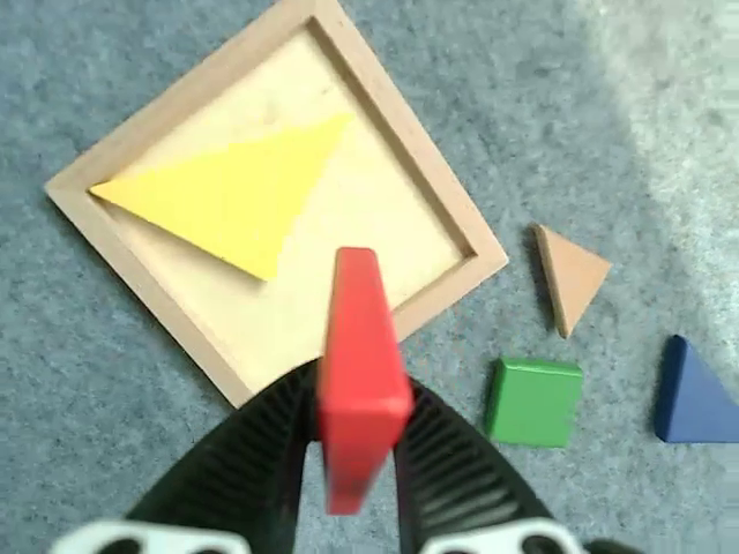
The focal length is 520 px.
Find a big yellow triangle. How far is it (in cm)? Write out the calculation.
Pixel: (232, 201)
Edge pixels: (218, 151), (255, 276)
Apparent size = √((255 - 218)² + (276 - 151)²) = 130 px
Physical size ≈ 4.7 cm
Depth = focal length × physical size / apparent size = 520 × 4.7 / 130 = 18.8 cm
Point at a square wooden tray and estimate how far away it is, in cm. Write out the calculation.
Pixel: (301, 66)
Edge pixels: (157, 316), (413, 116)
Apparent size = √((413 - 157)² + (316 - 116)²) = 325 px
Physical size ≈ 12.1 cm
Depth = focal length × physical size / apparent size = 520 × 12.1 / 325 = 19.4 cm
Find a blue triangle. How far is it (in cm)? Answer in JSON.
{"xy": [696, 410], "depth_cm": 22.7}
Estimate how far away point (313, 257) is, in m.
0.20
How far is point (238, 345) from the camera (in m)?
0.21
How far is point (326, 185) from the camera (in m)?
0.20
